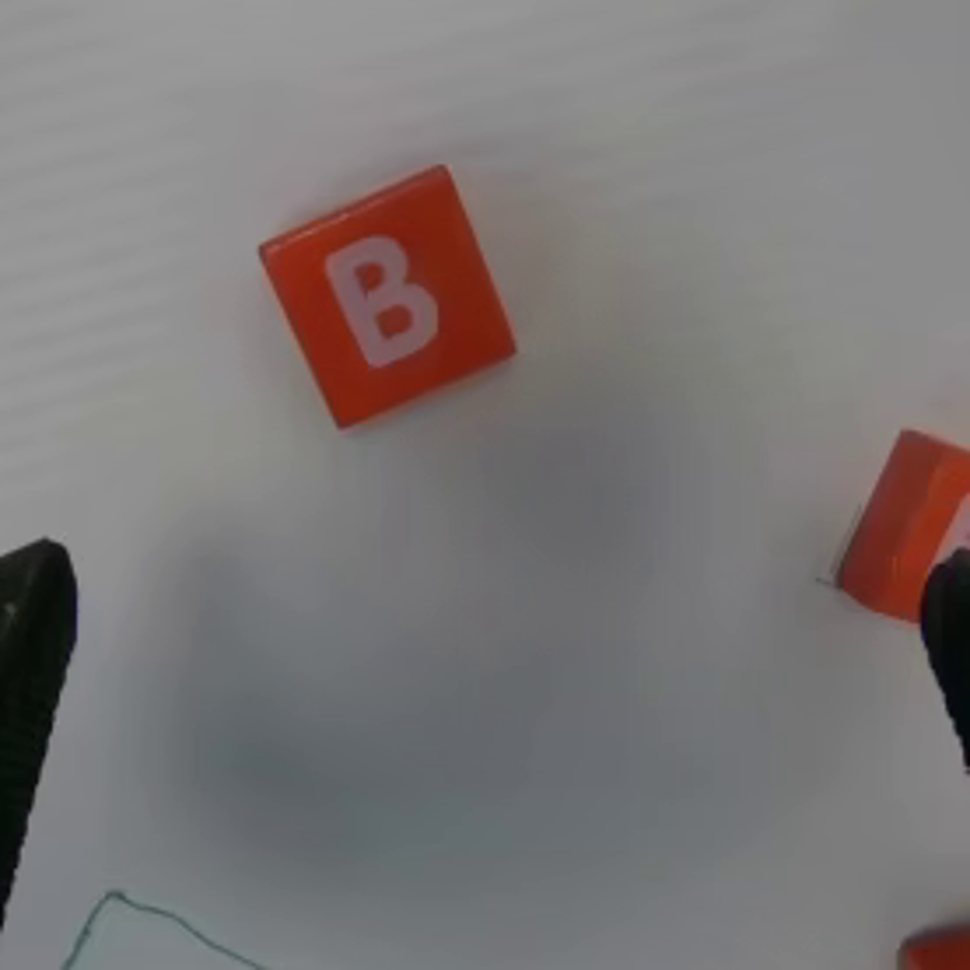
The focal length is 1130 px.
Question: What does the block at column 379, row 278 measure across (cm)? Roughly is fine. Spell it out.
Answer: three centimetres

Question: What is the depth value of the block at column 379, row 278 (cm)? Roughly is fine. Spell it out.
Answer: sixteen centimetres

